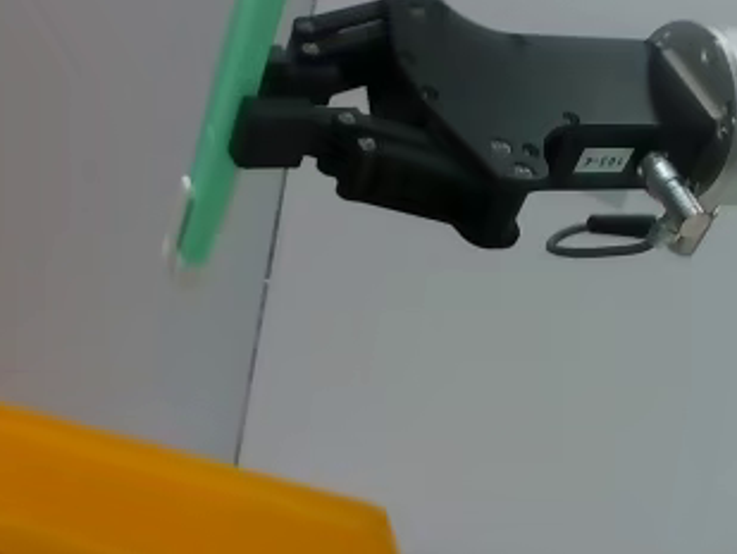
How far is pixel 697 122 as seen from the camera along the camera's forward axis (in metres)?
0.46

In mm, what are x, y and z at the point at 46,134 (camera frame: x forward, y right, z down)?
(680, -146, -64)

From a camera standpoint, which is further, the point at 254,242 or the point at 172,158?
the point at 254,242

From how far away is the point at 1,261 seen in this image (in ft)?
2.18

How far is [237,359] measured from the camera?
913 millimetres

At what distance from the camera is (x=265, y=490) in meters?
0.56

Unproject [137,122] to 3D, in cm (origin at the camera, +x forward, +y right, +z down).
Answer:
(75.2, -11.7, -7.8)

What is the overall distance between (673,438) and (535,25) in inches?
10.14

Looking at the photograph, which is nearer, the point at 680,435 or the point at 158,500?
the point at 158,500

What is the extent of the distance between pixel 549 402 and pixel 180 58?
29.4cm

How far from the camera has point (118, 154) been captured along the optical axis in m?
0.74

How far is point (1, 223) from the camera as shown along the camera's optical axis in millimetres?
660

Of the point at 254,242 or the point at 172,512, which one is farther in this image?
the point at 254,242

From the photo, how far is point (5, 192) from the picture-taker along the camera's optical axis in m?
0.66

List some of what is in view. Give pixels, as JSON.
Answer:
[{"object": "art knife", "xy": [237, 65]}]

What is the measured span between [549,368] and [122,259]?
26.5 centimetres

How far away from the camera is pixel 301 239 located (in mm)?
918
